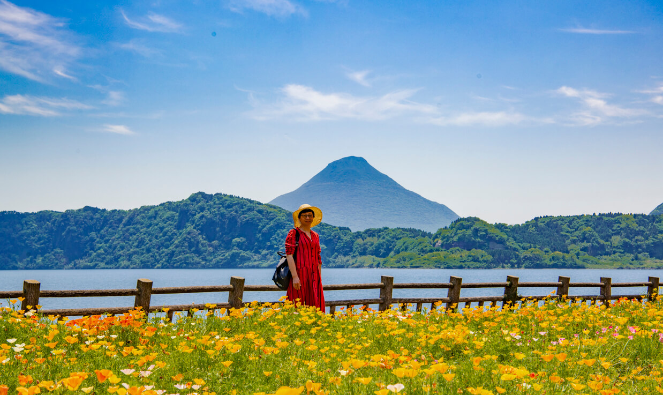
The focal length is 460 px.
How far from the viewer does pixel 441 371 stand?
10.2ft

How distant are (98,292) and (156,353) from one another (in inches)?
159

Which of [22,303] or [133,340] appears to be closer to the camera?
[133,340]

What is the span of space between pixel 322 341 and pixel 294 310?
59.9 inches

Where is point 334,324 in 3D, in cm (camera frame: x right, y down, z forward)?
(4, 192, 700)

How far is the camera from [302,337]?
6051mm

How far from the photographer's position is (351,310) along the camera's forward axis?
27.5 ft

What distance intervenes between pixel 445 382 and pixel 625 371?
2.71 metres

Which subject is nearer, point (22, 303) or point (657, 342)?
point (657, 342)

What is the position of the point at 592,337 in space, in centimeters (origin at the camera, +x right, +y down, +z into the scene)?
(344, 185, 609)

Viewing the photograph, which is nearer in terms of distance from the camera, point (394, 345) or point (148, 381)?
point (148, 381)

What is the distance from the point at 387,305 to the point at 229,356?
630 cm

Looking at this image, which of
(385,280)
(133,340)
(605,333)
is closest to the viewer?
(133,340)

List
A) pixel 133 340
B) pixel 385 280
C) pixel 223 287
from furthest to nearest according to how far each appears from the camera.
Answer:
pixel 385 280 > pixel 223 287 > pixel 133 340

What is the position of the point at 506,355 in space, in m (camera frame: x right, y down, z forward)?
(2.11, 1.90, 5.56)

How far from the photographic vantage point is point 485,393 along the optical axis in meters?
2.67

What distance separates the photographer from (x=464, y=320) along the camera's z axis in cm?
801

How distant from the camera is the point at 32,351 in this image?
4.67m

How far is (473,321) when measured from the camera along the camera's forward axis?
7828mm

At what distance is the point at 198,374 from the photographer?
411cm

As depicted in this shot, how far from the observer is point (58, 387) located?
2805 mm

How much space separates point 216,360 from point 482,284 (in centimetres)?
855

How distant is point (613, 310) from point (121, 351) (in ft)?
29.3
